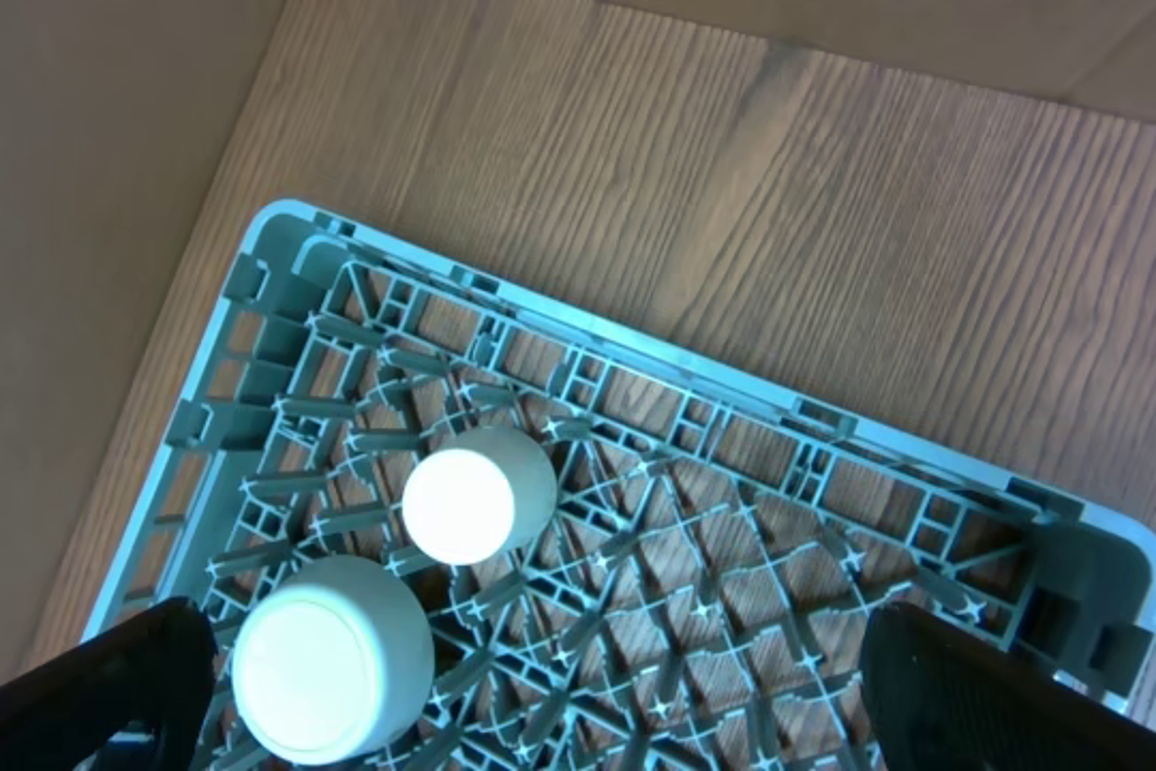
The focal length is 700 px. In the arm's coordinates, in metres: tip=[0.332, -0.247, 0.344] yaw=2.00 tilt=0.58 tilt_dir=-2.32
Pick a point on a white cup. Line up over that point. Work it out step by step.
White cup: pixel (335, 639)
Spot straight below the gripper: (673, 494)
Error right in the image ~ -0.180 m
Error up in the image ~ -0.078 m
Image right, in the arm's axes = (cos(yaw), sin(yaw)) = (cos(2.00), sin(2.00)) = (-0.416, 0.909)
Image up, in the arm's axes = (-sin(yaw), cos(yaw)) = (-0.909, -0.416)
Move = error right * image right + error up * image up = -0.180 * (-0.416, 0.909) + (-0.078) * (-0.909, -0.416) = (0.146, -0.131) m
Target = tip + move = (0.332, -0.247) + (0.146, -0.131) = (0.478, -0.378) m
Length of the move = sqrt(0.146**2 + (-0.131)**2) = 0.196 m
Already lined up (within 0.02 m)? 0.196 >= 0.02, so no
